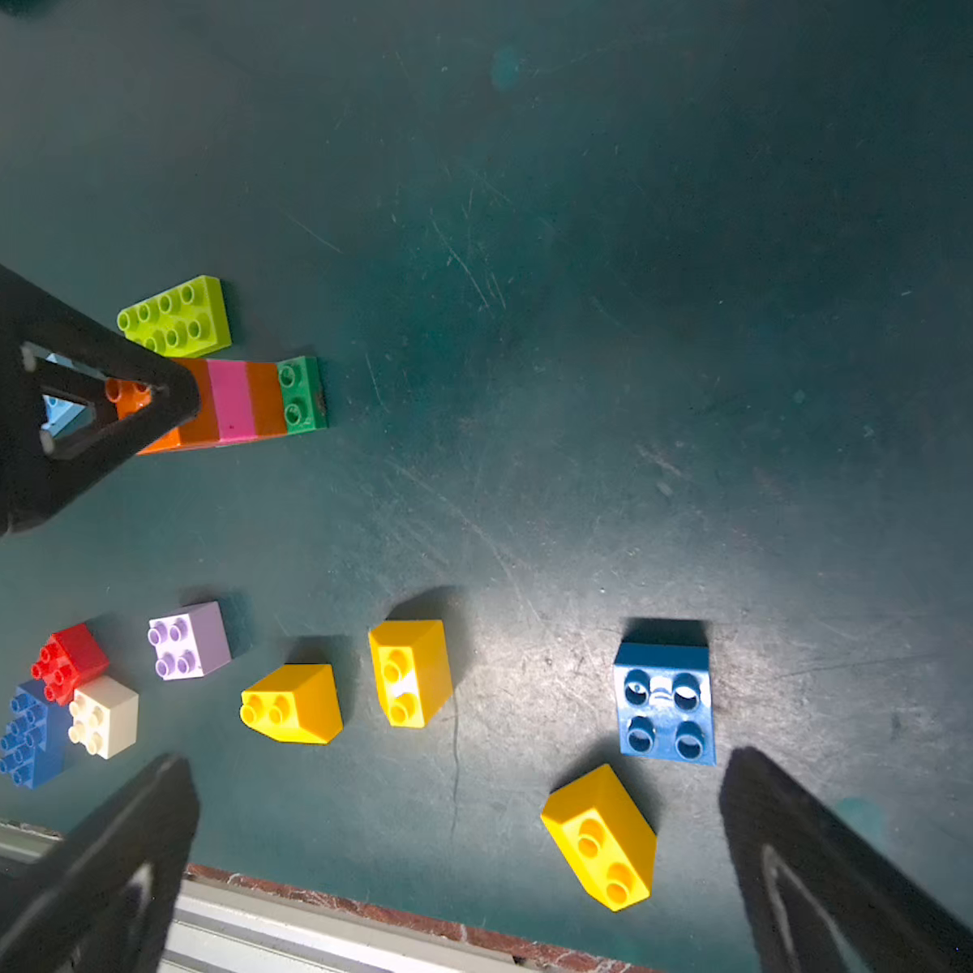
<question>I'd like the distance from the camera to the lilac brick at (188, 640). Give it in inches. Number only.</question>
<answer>11</answer>
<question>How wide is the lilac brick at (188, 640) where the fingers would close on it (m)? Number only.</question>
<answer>0.04</answer>
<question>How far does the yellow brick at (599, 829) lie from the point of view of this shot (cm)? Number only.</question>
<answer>19</answer>
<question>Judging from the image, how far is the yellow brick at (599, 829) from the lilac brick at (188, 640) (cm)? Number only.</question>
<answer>21</answer>
